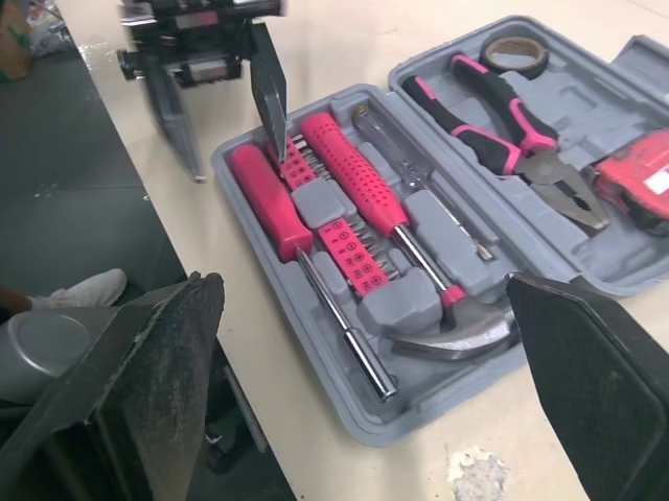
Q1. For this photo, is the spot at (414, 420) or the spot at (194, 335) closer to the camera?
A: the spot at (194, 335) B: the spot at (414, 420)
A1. A: the spot at (194, 335)

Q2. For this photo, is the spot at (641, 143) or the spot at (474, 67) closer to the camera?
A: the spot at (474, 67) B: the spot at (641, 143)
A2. B: the spot at (641, 143)

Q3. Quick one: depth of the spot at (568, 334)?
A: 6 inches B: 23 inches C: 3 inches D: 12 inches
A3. C: 3 inches

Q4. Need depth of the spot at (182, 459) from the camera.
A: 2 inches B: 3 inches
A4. B: 3 inches

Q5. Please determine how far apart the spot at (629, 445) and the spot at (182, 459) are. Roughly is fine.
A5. 3 inches.

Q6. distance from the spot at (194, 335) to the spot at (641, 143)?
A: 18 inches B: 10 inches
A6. B: 10 inches

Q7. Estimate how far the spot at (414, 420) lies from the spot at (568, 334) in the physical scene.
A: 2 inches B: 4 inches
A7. B: 4 inches

